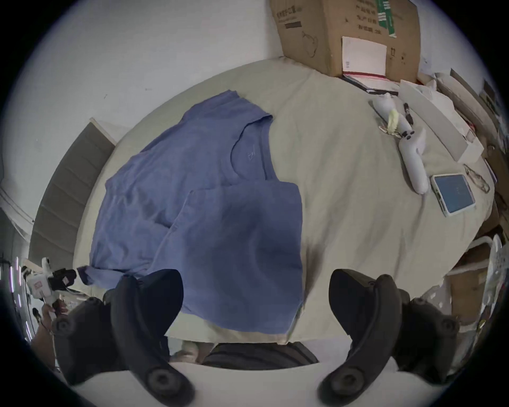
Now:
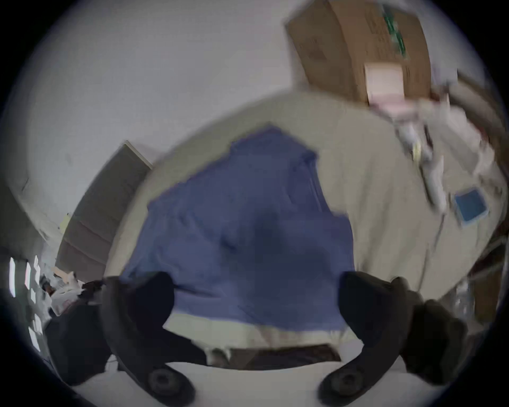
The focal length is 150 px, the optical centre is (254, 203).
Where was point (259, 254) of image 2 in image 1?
[192, 231]
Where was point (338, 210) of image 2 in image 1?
[287, 179]
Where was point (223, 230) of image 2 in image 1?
[162, 205]
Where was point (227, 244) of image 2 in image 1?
[164, 220]
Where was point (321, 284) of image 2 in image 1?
[258, 272]
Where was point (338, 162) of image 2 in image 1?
[296, 127]
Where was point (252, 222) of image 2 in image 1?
[189, 195]
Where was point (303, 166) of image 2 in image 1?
[254, 130]
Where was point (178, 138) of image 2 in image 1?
[142, 113]
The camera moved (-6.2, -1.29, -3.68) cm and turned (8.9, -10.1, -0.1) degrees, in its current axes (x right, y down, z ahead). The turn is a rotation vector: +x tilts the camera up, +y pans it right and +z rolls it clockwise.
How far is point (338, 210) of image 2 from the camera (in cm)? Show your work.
Match in image 1: (287, 179)
Lens distortion: too large to triangulate
Depth: about 23.2 cm
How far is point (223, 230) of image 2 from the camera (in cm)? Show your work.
Match in image 1: (162, 205)
Lens distortion: too large to triangulate
Depth: about 30.9 cm
